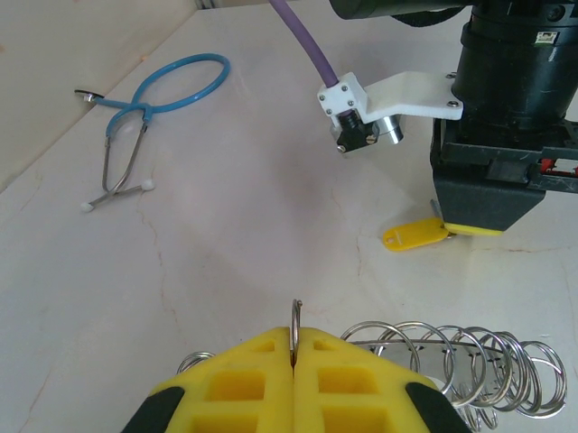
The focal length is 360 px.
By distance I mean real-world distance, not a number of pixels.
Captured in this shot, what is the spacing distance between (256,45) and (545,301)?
497mm

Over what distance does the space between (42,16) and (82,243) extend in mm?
378

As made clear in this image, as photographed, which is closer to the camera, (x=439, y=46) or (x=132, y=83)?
(x=439, y=46)

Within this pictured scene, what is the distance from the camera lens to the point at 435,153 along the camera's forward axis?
202mm

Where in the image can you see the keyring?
(295,312)

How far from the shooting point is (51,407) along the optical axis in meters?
0.259

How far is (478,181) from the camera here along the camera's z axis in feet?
0.629

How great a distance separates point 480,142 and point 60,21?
0.623m

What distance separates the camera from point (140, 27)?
64.6 cm

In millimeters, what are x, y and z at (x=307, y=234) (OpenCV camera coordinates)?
(15, 16, 296)

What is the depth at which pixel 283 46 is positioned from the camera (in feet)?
1.697

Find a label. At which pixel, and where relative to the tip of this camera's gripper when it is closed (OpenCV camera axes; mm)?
(546, 38), offset (103, -107, 50)

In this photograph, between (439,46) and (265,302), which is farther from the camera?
(439,46)

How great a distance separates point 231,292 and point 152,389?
0.283 feet

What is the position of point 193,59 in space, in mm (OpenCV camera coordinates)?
(-152, -248, 560)

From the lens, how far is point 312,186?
32.9 cm

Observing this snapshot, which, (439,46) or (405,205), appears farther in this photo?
(439,46)

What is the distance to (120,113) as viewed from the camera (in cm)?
49.0

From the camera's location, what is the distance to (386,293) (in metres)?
0.248
